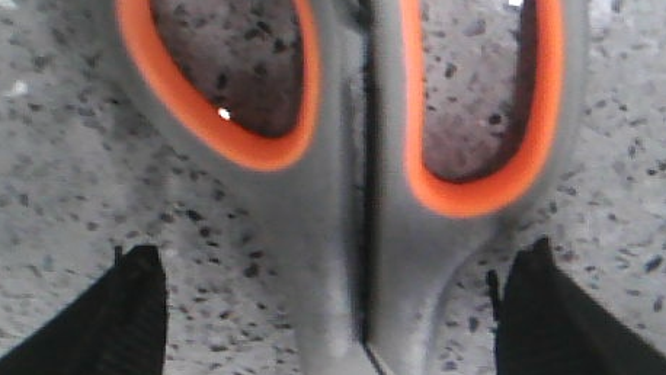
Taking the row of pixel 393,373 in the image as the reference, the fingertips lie above it.
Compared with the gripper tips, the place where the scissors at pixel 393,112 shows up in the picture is higher.
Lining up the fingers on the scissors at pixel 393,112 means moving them 0.4 inches right and 1.1 inches up.
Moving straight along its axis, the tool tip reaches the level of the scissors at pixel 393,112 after 0.4 inches.
